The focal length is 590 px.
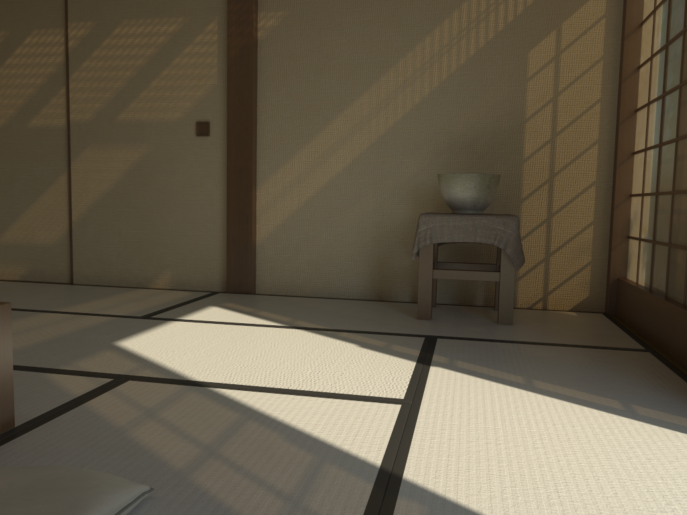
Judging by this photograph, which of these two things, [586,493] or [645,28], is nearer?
[586,493]

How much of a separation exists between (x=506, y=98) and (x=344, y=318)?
5.72ft

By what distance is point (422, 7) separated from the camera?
12.5 ft

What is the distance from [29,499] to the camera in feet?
3.58

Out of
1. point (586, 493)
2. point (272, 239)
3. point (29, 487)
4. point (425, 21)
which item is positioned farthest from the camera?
point (272, 239)

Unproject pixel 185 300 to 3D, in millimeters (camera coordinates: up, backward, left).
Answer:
(-273, -3819, 1014)

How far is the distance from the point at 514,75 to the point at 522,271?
124 cm

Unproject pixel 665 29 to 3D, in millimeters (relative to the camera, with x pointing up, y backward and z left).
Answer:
(1169, -3054, -1652)

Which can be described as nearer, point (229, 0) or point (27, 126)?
point (229, 0)

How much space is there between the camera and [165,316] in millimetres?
3256

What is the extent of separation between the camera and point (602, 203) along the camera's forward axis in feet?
12.1

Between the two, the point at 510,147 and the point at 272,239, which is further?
the point at 272,239

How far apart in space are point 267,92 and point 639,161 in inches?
93.9

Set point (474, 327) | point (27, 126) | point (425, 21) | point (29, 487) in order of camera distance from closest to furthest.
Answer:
point (29, 487), point (474, 327), point (425, 21), point (27, 126)

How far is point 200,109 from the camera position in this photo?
418 centimetres

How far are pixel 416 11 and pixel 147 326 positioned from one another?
8.38ft

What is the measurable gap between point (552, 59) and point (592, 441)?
274 cm

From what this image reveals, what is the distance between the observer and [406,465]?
146cm

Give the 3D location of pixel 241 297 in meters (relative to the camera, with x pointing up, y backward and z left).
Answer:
(-0.27, -3.97, 0.68)

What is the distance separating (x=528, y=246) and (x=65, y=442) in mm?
2995

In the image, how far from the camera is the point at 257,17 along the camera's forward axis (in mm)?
4029

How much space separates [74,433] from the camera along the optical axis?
1613 millimetres

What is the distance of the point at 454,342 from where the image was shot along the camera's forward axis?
2785 millimetres
